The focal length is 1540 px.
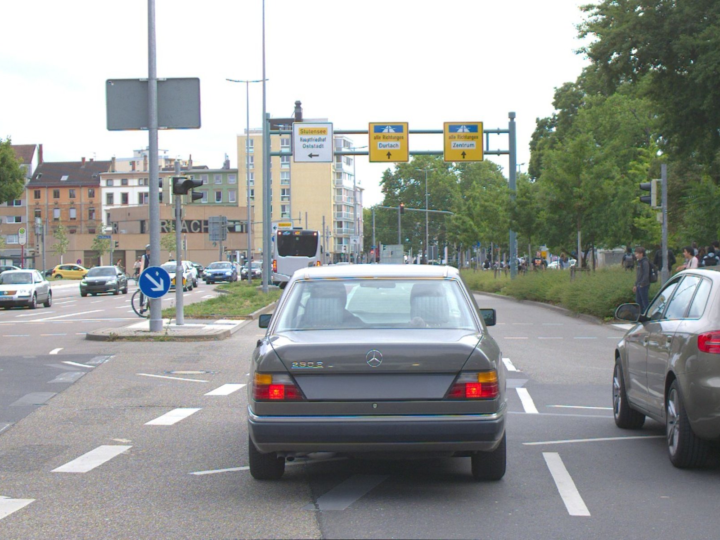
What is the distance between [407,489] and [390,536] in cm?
158

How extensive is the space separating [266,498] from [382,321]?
4.76 ft

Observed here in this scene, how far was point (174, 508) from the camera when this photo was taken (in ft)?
30.3

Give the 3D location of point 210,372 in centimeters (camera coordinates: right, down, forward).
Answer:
(-189, 128, 1944)

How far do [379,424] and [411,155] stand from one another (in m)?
58.2

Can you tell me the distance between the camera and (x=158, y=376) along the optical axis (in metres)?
18.6

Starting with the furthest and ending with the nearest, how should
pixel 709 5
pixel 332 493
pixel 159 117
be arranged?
pixel 709 5 > pixel 159 117 > pixel 332 493

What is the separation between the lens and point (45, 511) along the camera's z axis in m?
9.02

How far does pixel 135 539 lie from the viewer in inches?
324

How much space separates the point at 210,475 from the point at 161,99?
741 inches

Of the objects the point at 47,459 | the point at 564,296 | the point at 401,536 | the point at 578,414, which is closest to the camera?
the point at 401,536

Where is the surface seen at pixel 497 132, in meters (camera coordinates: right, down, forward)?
(5.97, -5.95, 67.01)

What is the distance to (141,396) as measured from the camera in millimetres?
16021

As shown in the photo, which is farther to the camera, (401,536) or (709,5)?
(709,5)

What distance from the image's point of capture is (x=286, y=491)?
9.81m

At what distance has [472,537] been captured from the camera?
836 centimetres

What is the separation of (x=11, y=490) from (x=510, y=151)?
5843cm

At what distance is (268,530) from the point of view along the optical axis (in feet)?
27.8

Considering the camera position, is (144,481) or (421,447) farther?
(144,481)

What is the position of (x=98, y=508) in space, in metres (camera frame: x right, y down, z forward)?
(-1.58, 1.43, 9.29)

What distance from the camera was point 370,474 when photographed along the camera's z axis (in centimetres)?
1062

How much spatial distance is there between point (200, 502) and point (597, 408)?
6.81 meters

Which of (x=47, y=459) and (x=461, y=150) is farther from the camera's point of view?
(x=461, y=150)
